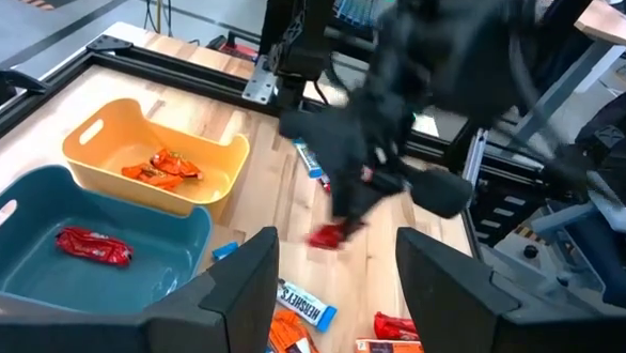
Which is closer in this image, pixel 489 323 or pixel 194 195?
pixel 489 323

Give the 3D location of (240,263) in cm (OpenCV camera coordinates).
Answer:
(-1.6, 2.0, 7.8)

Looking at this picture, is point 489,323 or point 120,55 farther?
point 120,55

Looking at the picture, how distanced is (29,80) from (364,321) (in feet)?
1.961

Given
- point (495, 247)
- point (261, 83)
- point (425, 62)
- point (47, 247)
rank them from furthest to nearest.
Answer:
point (495, 247), point (261, 83), point (47, 247), point (425, 62)

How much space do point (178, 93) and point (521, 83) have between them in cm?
57.8

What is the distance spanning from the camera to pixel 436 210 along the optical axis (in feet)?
0.860

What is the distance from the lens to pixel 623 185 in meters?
1.139

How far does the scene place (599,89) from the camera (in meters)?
3.756

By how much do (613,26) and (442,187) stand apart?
7.457ft

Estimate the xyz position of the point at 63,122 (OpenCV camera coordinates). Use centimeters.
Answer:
(-38.1, -8.2, 51.8)

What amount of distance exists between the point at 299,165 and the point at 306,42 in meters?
0.205

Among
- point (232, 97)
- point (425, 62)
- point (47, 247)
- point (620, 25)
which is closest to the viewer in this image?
point (425, 62)

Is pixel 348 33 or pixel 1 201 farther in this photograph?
pixel 348 33

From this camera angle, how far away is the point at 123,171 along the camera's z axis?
0.469 metres

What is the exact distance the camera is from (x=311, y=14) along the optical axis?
544 millimetres

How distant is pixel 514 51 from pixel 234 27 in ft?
9.891

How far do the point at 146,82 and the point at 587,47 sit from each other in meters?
2.472

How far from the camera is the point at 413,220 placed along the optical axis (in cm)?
58.5

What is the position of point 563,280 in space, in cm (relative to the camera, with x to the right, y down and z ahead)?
(105.8, 44.1, 145.9)

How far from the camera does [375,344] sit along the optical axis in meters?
0.398

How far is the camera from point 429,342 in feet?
0.275

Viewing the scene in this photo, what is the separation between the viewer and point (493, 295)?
64mm
